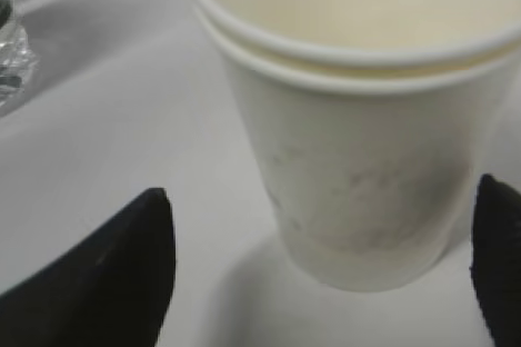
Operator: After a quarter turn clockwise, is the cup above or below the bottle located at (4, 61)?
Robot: Below
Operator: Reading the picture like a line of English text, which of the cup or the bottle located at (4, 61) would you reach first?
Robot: The bottle
